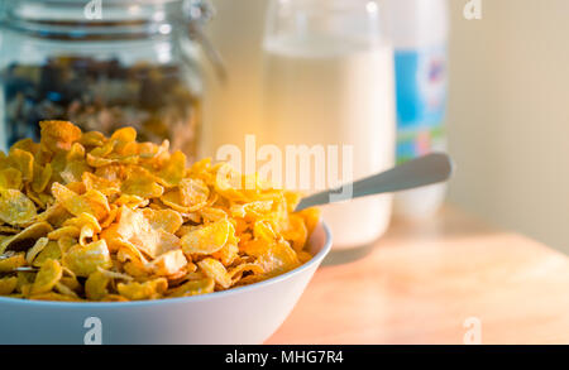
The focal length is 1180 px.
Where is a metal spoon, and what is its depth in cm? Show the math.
Position in the image: (388, 181)
Opposite edges: (296, 207), (452, 163)
Span in the image = sqrt((452 - 296)**2 + (207 - 163)**2) = 162 px
True span ~ 8.4 cm
Depth = focal length * true span / span in the image = 1180 * 8.4 / 162 = 61.2 cm
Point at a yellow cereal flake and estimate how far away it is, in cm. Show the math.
Position in the image: (87, 258)
Opposite edges: (63, 264), (109, 254)
Span in the image = sqrt((109 - 63)**2 + (264 - 254)**2) = 47 px
True span ~ 2.0 cm
Depth = focal length * true span / span in the image = 1180 * 2.0 / 47 = 50.2 cm
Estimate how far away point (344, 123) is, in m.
0.70
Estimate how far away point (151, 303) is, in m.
0.50
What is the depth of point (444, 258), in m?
0.73
